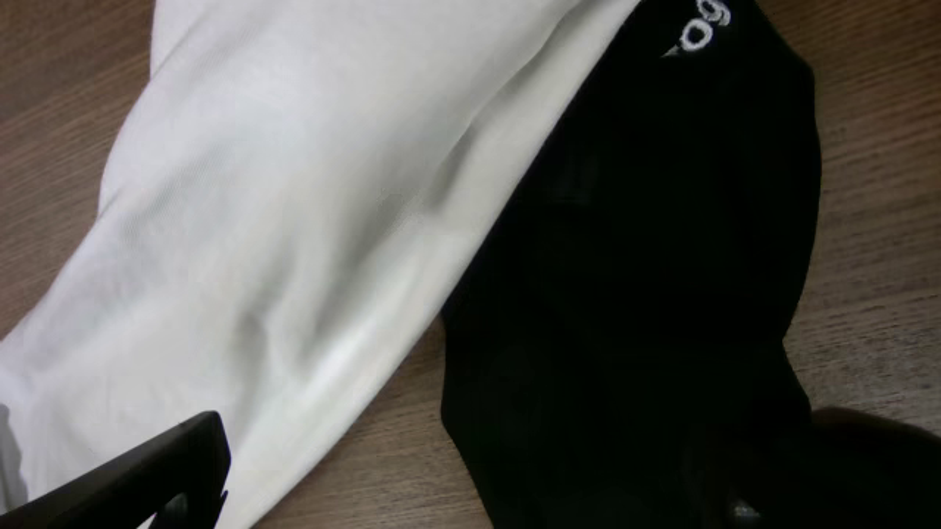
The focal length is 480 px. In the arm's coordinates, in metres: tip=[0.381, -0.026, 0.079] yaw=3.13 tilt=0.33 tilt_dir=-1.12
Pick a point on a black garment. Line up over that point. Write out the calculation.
Black garment: pixel (622, 303)
Spot straight below the gripper: (500, 327)
Offset right in the picture ≈ 0.044 m
Offset up in the picture ≈ 0.012 m
Picture right, in the arm's axes = (cos(yaw), sin(yaw)) = (cos(3.13), sin(3.13)) = (-1.000, 0.012)
Picture up, in the arm's axes = (-sin(yaw), cos(yaw)) = (-0.012, -1.000)
Move = offset right × picture right + offset up × picture up = 0.044 × (-1.000, 0.012) + 0.012 × (-0.012, -1.000) = (-0.044, -0.011) m
Goal = tip + move = (0.381, -0.026) + (-0.044, -0.011) = (0.337, -0.037) m
Length of the move = √((-0.044)² + (-0.011)²) = 0.045 m
Lined up before moving (within 0.02 m)? 0.045 ≥ 0.02, so no
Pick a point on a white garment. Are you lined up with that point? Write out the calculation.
White garment: pixel (341, 119)
Spot straight below the gripper: (500, 327)
Offset right in the picture ≈ -0.056 m
Offset up in the picture ≈ 0.074 m
Picture right, in the arm's axes = (cos(yaw), sin(yaw)) = (cos(3.13), sin(3.13)) = (-1.000, 0.012)
Picture up, in the arm's axes = (-sin(yaw), cos(yaw)) = (-0.012, -1.000)
Move = offset right × picture right + offset up × picture up = -0.056 × (-1.000, 0.012) + 0.074 × (-0.012, -1.000) = (0.055, -0.075) m
Goal = tip + move = (0.381, -0.026) + (0.055, -0.075) = (0.436, -0.101) m
Length of the move = √(0.055² + (-0.075)²) = 0.093 m
Lined up (within 0.02 m)? 0.093 ≥ 0.02, so no
